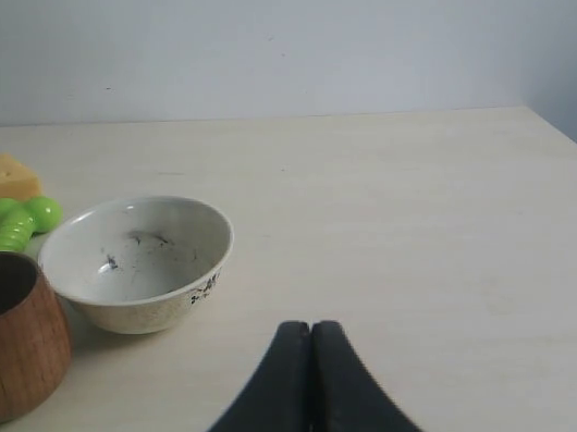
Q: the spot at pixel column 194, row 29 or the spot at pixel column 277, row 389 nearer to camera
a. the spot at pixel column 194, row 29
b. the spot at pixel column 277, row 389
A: b
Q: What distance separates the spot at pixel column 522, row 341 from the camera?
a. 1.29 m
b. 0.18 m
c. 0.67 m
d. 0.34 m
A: d
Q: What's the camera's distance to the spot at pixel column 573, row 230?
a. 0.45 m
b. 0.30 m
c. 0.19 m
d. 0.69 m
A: a
